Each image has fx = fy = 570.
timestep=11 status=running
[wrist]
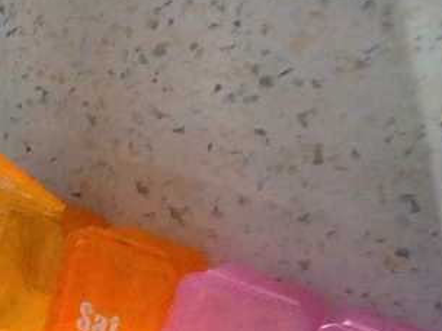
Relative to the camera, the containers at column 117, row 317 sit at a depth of 5 in.
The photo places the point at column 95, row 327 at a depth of 5 in.
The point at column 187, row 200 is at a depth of 6 in.
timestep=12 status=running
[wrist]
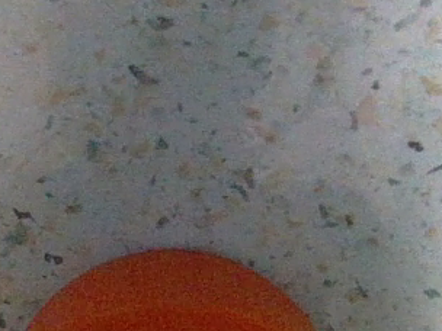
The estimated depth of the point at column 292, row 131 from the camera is 3 in.
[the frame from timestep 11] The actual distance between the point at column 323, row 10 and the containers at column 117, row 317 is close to 3 in.
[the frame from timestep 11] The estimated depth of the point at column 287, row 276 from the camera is 5 in.
